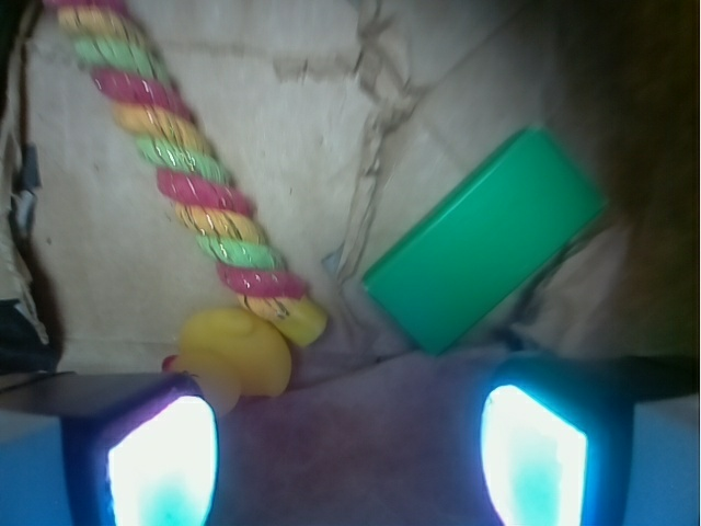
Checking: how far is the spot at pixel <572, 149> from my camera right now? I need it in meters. Its depth is about 0.10 meters.
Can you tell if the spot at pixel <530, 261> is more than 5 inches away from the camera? No.
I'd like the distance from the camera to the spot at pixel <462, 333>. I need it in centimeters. Somewhere near 10 centimeters.
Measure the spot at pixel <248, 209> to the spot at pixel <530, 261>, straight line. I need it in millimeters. Around 79 millimeters, point to point.
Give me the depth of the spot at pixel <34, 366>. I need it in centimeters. About 11 centimeters from the camera.
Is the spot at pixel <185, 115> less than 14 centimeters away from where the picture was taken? Yes.
